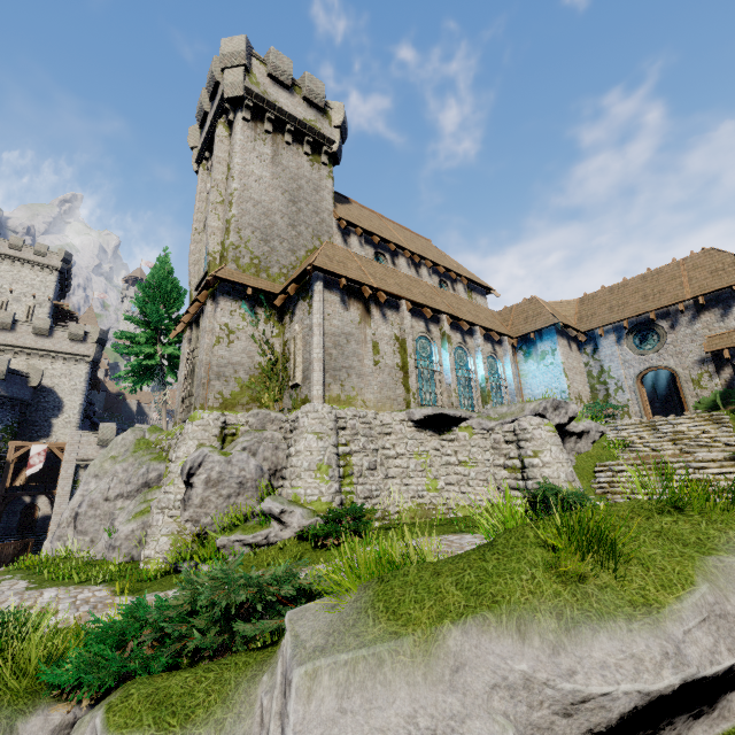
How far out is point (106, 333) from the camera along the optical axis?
43625 mm

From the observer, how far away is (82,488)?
58.7 feet

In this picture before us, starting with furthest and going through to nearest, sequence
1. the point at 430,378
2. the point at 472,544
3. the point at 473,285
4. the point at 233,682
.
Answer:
the point at 473,285, the point at 430,378, the point at 472,544, the point at 233,682

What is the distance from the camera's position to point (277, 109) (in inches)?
796

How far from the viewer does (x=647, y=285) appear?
2216 centimetres

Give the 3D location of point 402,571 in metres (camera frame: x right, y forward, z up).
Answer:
(0.41, 4.30, -2.39)

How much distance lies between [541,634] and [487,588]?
58 cm

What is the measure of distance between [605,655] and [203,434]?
12.9 m

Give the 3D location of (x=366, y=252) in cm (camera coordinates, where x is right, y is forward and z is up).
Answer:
(-4, 2255, 708)

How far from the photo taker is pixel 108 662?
4562mm

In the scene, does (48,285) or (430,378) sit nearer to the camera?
(430,378)

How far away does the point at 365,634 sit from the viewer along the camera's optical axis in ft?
11.3

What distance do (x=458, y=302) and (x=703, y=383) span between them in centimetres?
1319

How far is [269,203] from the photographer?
62.0ft

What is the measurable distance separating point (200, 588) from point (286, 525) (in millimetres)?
5787

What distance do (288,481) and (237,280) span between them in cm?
905

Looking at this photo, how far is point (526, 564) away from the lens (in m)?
3.78

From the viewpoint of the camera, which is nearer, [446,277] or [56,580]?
[56,580]

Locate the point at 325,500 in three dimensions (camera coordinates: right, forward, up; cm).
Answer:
(-132, 1156, -417)

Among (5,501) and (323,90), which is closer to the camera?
(323,90)

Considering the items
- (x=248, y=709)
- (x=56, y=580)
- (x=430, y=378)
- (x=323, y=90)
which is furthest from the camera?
(x=323, y=90)

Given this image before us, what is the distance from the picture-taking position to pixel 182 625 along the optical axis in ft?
16.1

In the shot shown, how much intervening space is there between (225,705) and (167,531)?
8.96 meters
